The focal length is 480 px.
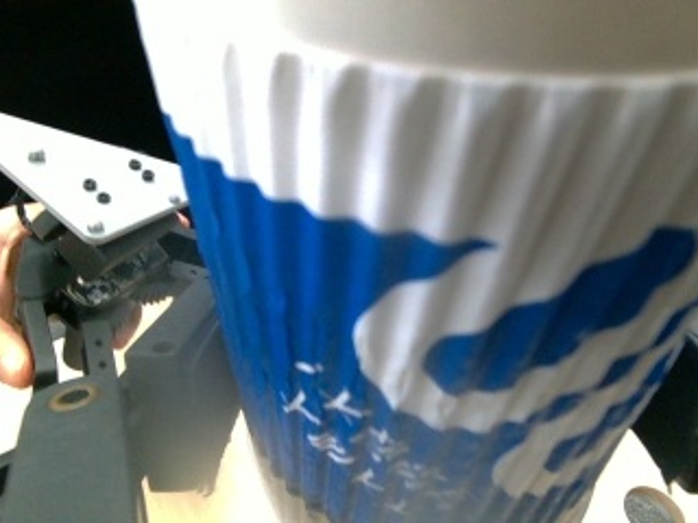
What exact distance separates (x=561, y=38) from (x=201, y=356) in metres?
0.059

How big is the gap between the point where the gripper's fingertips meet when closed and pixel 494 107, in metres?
0.082

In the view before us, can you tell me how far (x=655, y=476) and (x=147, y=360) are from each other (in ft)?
1.681

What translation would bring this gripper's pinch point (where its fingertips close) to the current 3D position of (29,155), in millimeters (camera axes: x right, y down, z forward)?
(-132, -45, 67)

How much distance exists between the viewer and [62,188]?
0.181m

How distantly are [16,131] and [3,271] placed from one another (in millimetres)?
76

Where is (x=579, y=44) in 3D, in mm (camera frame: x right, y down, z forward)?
(15, -15, 31)

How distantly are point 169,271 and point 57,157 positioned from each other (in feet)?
0.248

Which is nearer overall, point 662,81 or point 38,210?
point 662,81

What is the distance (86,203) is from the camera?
18.3cm

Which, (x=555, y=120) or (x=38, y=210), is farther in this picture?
(x=38, y=210)

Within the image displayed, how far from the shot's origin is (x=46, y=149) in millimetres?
185

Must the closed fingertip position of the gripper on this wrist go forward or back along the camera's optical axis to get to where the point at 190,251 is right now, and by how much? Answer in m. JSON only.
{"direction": "forward", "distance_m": 0.140}

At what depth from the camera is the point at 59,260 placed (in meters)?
0.213

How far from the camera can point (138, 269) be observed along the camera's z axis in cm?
23.0

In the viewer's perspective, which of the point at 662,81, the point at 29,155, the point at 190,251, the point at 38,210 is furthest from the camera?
the point at 190,251

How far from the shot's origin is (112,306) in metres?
0.223

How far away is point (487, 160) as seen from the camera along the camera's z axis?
0.111ft

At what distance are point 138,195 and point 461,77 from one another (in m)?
0.189

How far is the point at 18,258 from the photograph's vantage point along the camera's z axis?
0.762 feet

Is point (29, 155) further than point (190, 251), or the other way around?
point (190, 251)

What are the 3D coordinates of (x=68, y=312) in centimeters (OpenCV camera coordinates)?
(-12.7, 2.3, 22.2)

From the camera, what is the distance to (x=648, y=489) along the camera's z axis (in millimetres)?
416

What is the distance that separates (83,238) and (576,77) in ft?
0.615

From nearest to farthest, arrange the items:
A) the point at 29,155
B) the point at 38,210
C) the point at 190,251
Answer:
the point at 29,155 → the point at 38,210 → the point at 190,251

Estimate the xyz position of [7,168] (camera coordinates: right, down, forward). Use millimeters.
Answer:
(-122, -33, 176)
